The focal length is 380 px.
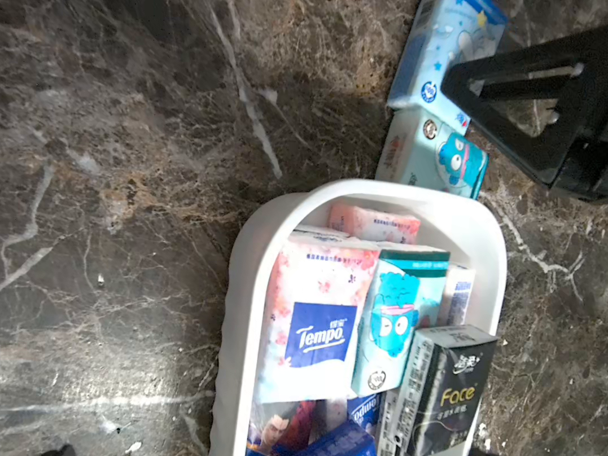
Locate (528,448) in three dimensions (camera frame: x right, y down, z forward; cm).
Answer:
(24.2, 22.5, 41.5)

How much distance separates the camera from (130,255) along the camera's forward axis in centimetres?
18.4

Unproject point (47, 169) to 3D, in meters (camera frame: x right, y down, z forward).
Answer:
(-0.113, -0.024, 0.163)

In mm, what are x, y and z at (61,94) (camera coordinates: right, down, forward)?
(-105, -54, 162)

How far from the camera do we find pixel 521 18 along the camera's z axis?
301mm

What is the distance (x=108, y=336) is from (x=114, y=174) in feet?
0.25

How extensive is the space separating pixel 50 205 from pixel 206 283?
0.270 feet

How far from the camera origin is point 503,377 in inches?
14.44

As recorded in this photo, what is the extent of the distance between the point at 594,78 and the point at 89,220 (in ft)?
0.80

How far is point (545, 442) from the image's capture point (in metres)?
0.43

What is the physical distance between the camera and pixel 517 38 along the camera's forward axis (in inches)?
11.89

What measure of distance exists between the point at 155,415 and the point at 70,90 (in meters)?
0.16

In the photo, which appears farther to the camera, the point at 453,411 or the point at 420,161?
the point at 420,161

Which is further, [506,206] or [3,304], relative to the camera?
[506,206]

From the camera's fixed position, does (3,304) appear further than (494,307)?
No

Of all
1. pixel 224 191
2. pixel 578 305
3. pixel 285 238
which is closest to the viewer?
pixel 285 238

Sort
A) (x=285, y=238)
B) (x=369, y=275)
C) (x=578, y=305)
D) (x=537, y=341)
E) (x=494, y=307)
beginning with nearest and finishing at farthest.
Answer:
(x=285, y=238)
(x=369, y=275)
(x=494, y=307)
(x=537, y=341)
(x=578, y=305)

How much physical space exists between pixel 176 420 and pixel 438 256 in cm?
16.9

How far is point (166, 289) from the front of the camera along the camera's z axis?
0.20 meters

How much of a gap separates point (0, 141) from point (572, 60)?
265 millimetres

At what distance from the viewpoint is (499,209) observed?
0.32 meters

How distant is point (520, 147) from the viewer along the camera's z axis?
0.21 m

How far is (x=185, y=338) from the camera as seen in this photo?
204mm
